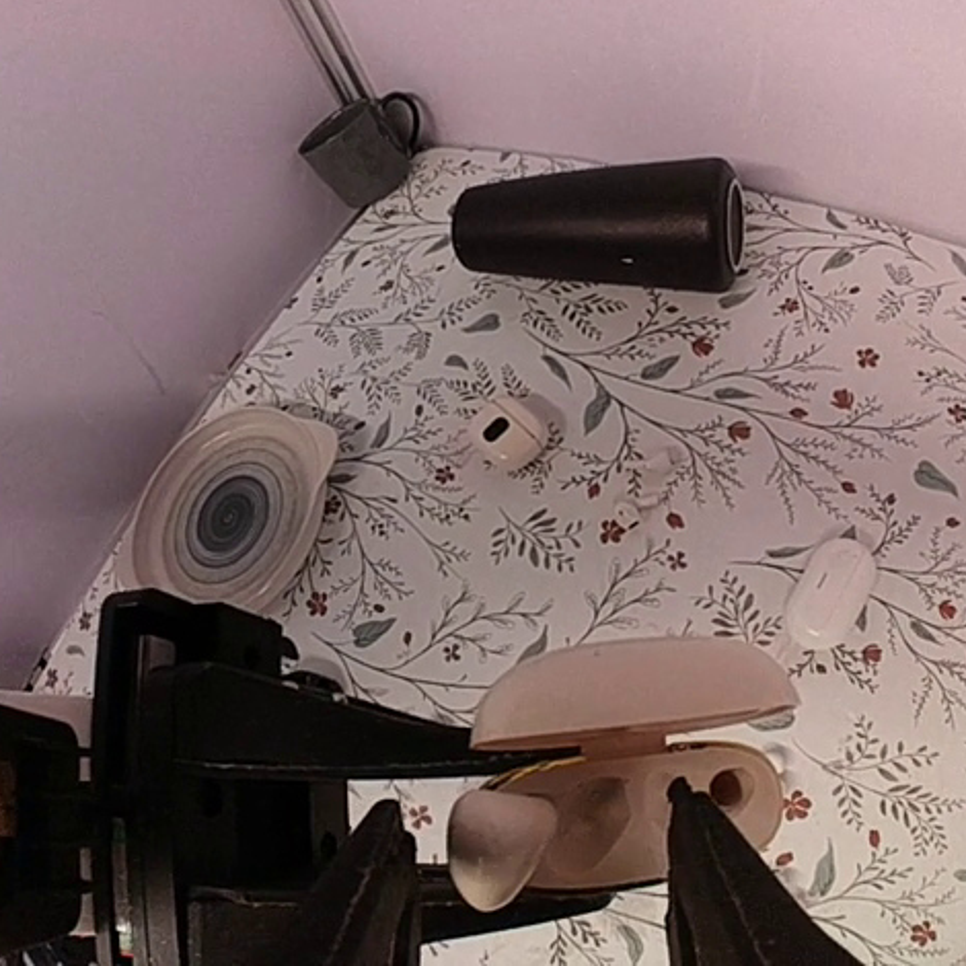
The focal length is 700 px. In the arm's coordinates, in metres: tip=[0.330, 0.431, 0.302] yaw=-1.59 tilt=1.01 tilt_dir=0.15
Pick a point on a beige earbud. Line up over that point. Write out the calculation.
Beige earbud: pixel (498, 831)
Where the gripper would land: (539, 827)
Offset right in the picture ≈ -0.004 m
Offset up in the picture ≈ -0.001 m
Picture right, in the arm's axes = (cos(yaw), sin(yaw)) = (cos(-1.59), sin(-1.59)) = (-0.019, -1.000)
Picture up, in the arm's axes = (-sin(yaw), cos(yaw)) = (1.000, -0.019)
Move = offset right × picture right + offset up × picture up = -0.004 × (-0.019, -1.000) + (-0.001) × (1.000, -0.019) = (-0.001, 0.004) m
New position = tip + move = (0.330, 0.431) + (-0.001, 0.004) = (0.329, 0.435) m
Distance to move = √((-0.001)² + 0.004²) = 0.004 m
Lined up to begin with (within 0.02 m)? 0.004 < 0.02, so yes
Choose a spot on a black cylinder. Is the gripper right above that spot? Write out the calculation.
Black cylinder: pixel (632, 225)
Where the gripper would land: (539, 827)
Offset right in the picture ≈ 0.016 m
Offset up in the picture ≈ 0.371 m
Picture right, in the arm's axes = (cos(yaw), sin(yaw)) = (cos(-1.59), sin(-1.59)) = (-0.019, -1.000)
Picture up, in the arm's axes = (-sin(yaw), cos(yaw)) = (1.000, -0.019)
Move = offset right × picture right + offset up × picture up = 0.016 × (-0.019, -1.000) + 0.371 × (1.000, -0.019) = (0.371, -0.023) m
New position = tip + move = (0.330, 0.431) + (0.371, -0.023) = (0.701, 0.408) m
Distance to move = √(0.371² + (-0.023)²) = 0.372 m
Lined up (within 0.02 m)? 0.372 ≥ 0.02, so no
